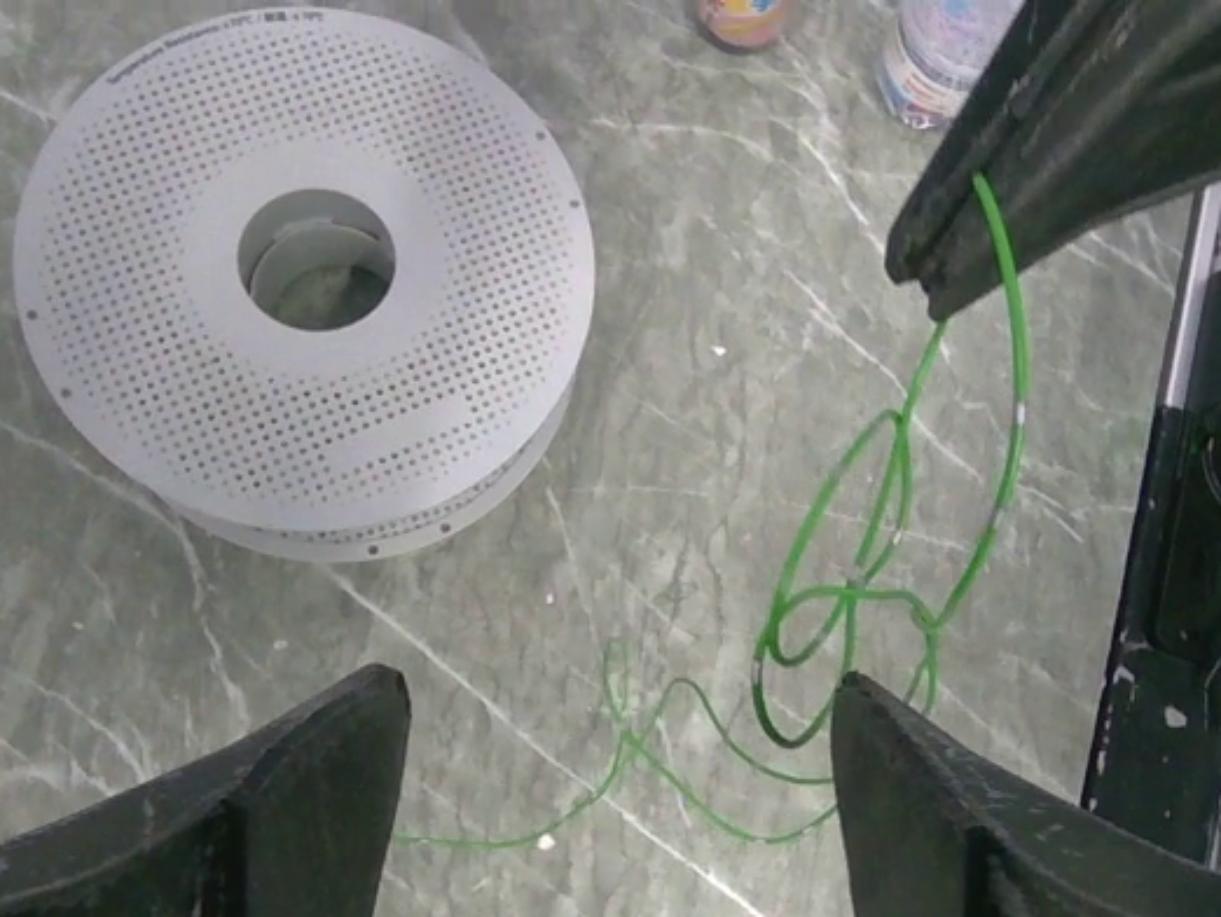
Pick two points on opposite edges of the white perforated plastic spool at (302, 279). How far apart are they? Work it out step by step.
Actual span ≈ 19.8 cm
Edge pixels: (23, 199), (578, 358)
Span in the image = √((578 - 23)² + (358 - 199)²) = 577 px
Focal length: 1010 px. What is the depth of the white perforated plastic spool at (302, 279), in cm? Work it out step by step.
Distance from the camera = focal length × actual span / span in the image = 1010 × 19.8 / 577 = 34.7 cm
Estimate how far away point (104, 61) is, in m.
0.425
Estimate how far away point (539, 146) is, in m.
0.381
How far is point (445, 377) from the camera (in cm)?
36.2
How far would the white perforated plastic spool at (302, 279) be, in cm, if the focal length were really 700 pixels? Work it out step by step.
Distance from the camera = focal length × actual span / span in the image = 700 × 19.8 / 577 = 24.0 cm
